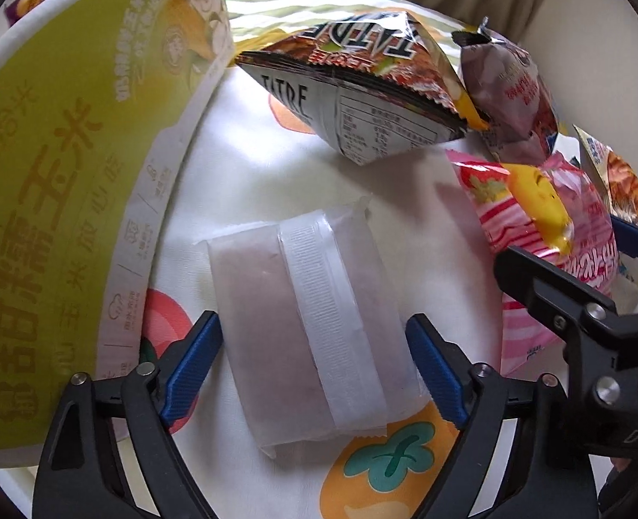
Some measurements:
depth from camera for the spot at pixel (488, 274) 11.4 cm
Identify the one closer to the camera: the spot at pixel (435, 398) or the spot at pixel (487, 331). the spot at pixel (435, 398)
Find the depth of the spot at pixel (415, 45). 7.1 cm
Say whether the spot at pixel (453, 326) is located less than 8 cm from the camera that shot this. no
